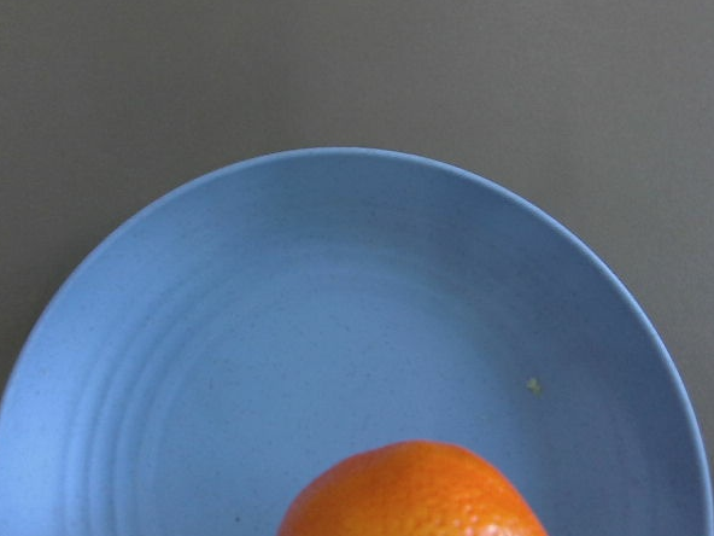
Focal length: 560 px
- Estimate the real-world distance between point (373, 377) and point (662, 472). (Unit: centimetres) Round it.
- Close to 10 cm.
- Estimate the real-world distance between point (183, 487) and point (329, 357). (Unit: centimetres) Round it.
- Close to 7 cm.
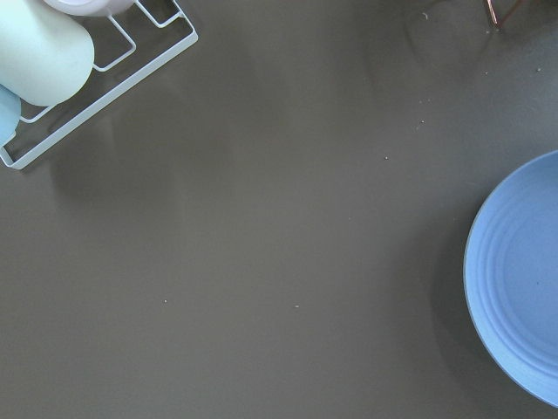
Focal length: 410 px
- Estimate the real-world distance between point (330, 76) and point (384, 324). (Unit: centimetres) Round it.
- Close to 24 cm.
- Estimate the real-world distance between point (22, 252) and point (316, 339). (Unit: centimetres) Round it.
- Close to 30 cm.
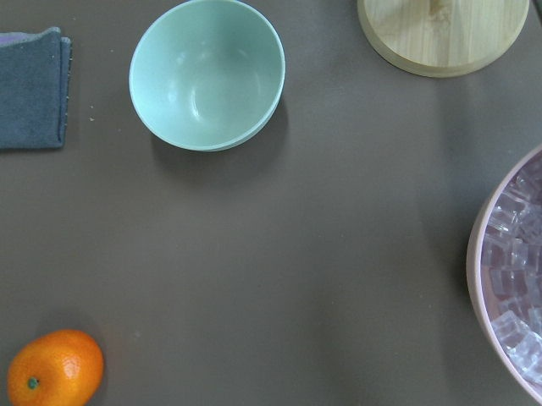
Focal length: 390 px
- Estimate the real-world distance between point (511, 59) and point (15, 35). (Unit: centimetres) Round it.
- Close to 50 cm.
- Estimate the real-world distance between point (469, 188) and point (293, 381). (Unit: centimetres) Round it.
- Close to 23 cm.
